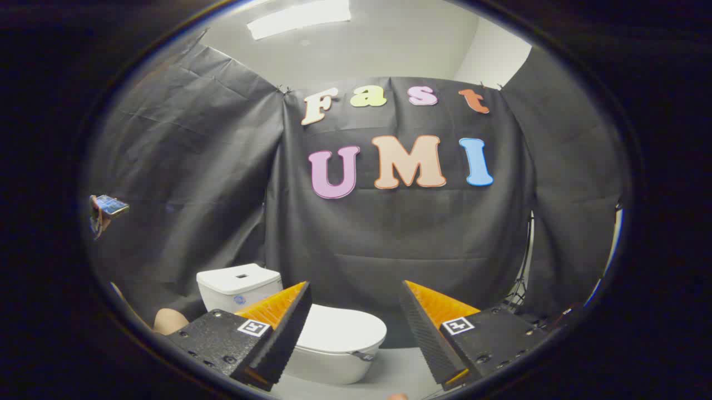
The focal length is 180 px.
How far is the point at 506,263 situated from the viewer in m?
0.628

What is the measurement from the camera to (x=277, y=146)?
1009mm

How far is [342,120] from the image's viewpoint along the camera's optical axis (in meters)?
0.973

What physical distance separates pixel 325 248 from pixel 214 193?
642mm

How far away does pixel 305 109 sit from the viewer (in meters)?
1.063

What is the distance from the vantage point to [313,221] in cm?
88.8

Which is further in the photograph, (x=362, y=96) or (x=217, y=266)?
(x=362, y=96)

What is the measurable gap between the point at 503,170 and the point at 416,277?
76.7 centimetres

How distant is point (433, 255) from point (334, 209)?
1.758 ft

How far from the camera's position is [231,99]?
0.666 meters

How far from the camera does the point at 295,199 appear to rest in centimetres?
93.3

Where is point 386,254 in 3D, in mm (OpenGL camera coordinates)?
(116, -261, -775)

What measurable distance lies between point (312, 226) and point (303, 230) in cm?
6.2

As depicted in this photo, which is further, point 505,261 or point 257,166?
point 257,166

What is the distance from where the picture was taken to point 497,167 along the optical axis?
71.7cm

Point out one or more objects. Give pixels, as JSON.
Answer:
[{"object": "bowl", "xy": [328, 364]}, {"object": "knee", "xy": [168, 320]}, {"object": "phone", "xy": [112, 206]}]

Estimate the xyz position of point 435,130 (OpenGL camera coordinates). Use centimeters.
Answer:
(40.2, 45.5, -82.9)
